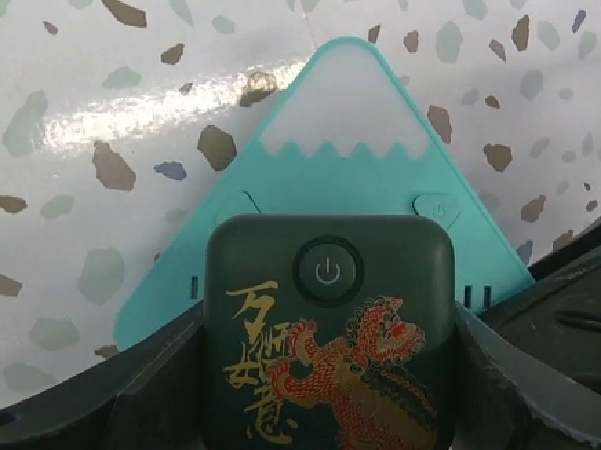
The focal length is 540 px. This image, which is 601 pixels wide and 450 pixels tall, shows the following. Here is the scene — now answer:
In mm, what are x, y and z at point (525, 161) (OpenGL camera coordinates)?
(124, 35, -283)

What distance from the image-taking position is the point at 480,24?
10.54 inches

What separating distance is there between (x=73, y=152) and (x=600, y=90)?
0.283m

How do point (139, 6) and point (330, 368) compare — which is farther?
point (139, 6)

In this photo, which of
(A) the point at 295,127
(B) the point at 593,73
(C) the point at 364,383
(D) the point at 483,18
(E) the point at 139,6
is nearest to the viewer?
(C) the point at 364,383

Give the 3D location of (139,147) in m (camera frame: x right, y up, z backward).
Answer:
(-0.061, 0.030, -0.213)

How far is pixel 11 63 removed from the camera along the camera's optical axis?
197 millimetres

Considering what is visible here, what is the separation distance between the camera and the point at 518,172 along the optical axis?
28.1cm

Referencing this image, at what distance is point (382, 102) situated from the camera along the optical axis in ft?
0.581

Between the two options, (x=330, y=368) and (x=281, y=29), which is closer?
(x=330, y=368)

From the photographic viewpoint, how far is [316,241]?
0.117 m

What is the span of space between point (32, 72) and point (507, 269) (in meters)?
0.178

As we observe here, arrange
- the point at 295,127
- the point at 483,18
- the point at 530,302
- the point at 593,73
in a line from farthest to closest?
the point at 593,73, the point at 483,18, the point at 295,127, the point at 530,302

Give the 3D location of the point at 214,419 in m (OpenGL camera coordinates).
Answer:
(-0.018, -0.041, -0.116)

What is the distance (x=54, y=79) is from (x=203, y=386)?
0.137 meters

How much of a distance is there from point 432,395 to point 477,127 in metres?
0.192

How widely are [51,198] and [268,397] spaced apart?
5.10 inches

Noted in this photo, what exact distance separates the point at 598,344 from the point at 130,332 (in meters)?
0.144

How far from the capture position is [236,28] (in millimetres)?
224

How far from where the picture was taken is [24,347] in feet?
0.665

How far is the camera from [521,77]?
0.279 m

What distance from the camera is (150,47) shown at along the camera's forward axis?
21.3 centimetres

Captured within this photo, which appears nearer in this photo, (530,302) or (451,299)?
(451,299)
